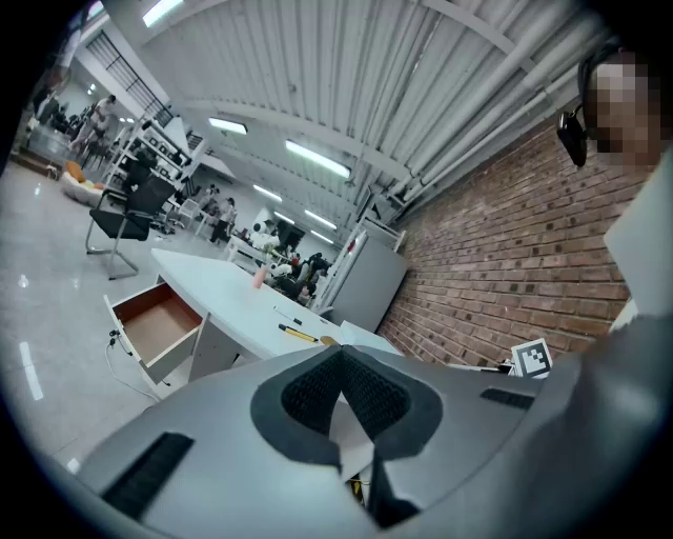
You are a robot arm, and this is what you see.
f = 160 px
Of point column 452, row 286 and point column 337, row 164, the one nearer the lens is point column 452, row 286.
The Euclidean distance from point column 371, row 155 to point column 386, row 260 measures 1.72 meters.
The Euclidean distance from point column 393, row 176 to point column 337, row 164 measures 0.89 meters.
